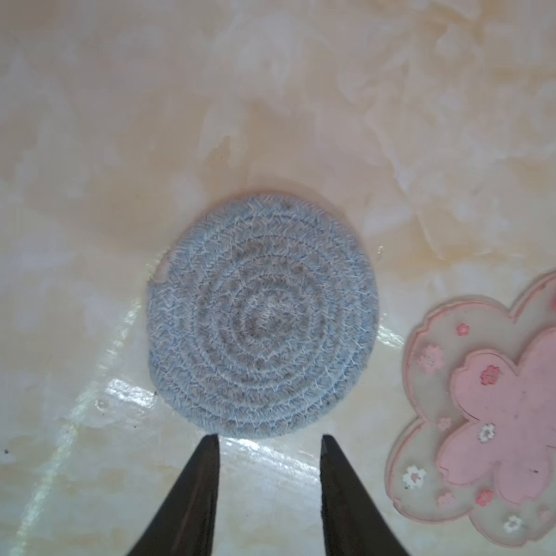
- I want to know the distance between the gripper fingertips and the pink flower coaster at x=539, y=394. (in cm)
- 16.7 centimeters
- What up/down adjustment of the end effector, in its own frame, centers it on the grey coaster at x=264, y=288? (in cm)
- Up 2.0 centimeters
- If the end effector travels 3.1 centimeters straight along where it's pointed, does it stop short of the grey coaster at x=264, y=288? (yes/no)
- Yes
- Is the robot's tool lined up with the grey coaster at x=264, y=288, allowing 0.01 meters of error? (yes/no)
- No
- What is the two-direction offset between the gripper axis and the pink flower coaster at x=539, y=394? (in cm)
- Right 14.9 centimeters, down 4.5 centimeters
